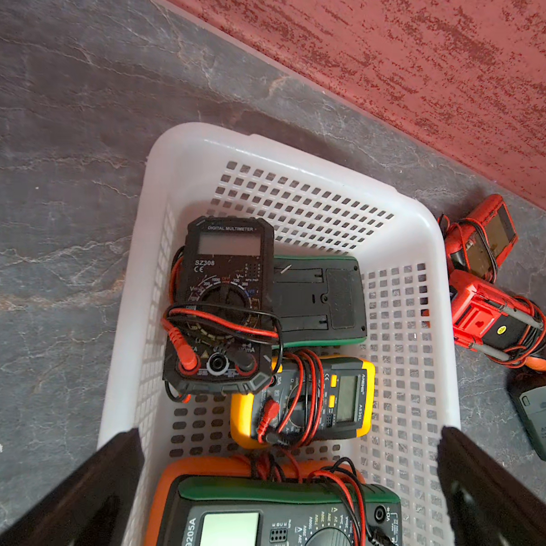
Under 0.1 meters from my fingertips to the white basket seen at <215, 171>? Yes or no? no
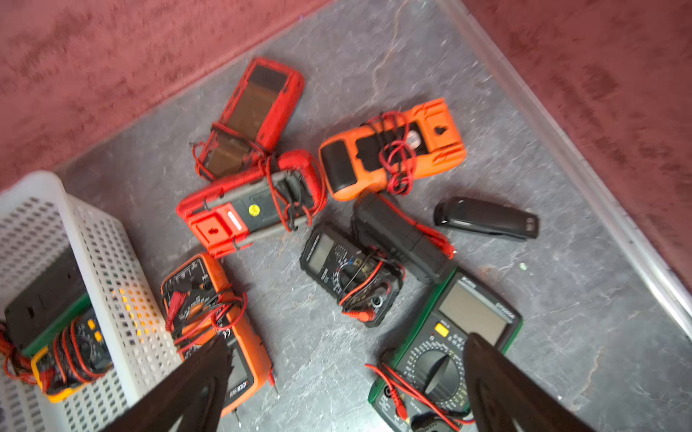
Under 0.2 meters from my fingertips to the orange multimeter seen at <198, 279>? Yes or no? no
